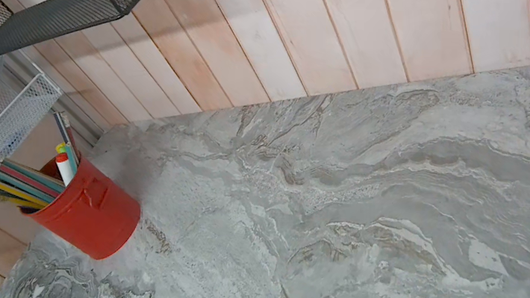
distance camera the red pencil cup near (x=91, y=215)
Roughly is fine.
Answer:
It's 0.52 metres away.
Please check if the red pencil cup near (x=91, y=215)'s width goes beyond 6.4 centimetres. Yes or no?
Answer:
Yes.
